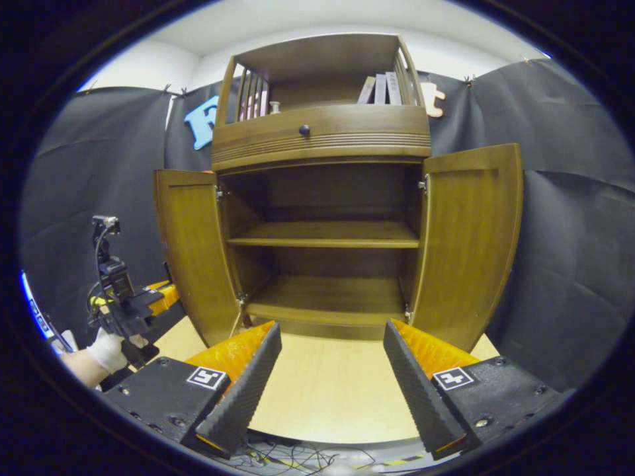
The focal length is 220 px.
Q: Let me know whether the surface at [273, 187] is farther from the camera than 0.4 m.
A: yes
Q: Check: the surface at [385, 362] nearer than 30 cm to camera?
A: no
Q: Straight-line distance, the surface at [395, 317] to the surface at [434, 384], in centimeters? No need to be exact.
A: 60 cm
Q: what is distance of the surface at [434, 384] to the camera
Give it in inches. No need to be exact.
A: 2 in
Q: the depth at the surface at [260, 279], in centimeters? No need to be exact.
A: 82 cm
